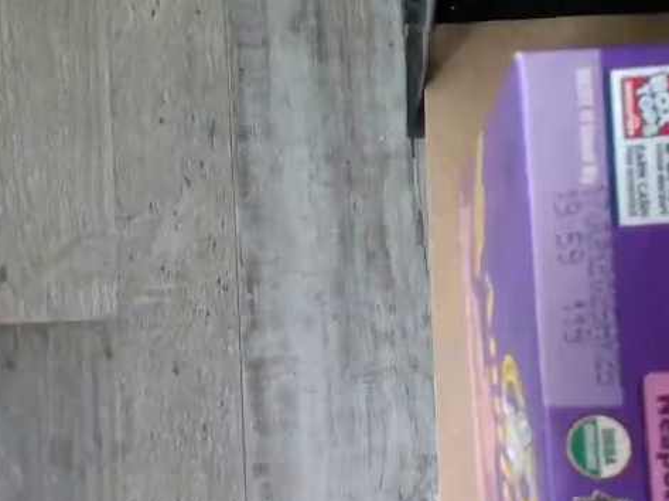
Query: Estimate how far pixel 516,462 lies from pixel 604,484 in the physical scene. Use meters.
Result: About 0.038 meters.
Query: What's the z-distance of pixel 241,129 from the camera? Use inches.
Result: About 16.3 inches.
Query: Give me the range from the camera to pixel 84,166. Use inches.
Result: About 16.4 inches.
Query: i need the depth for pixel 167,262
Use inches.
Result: About 16.3 inches.
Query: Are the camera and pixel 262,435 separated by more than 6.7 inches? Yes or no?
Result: Yes.
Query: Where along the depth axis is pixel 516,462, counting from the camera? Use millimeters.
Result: About 169 millimeters.
